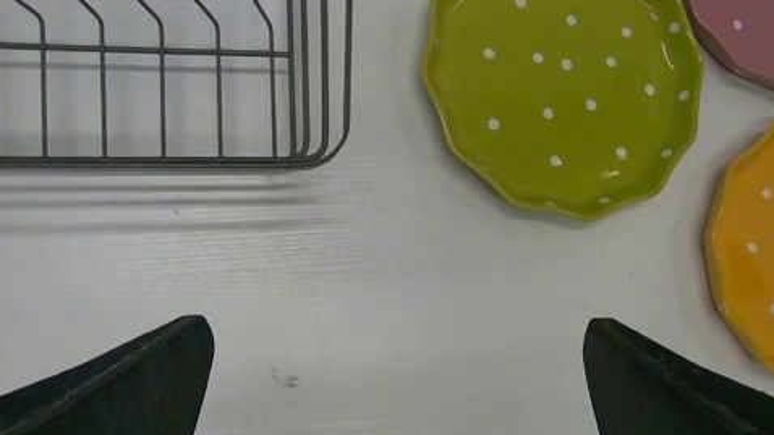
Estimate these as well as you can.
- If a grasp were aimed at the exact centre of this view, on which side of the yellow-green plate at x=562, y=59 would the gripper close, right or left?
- left
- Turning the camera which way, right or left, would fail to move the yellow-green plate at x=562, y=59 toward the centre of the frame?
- left
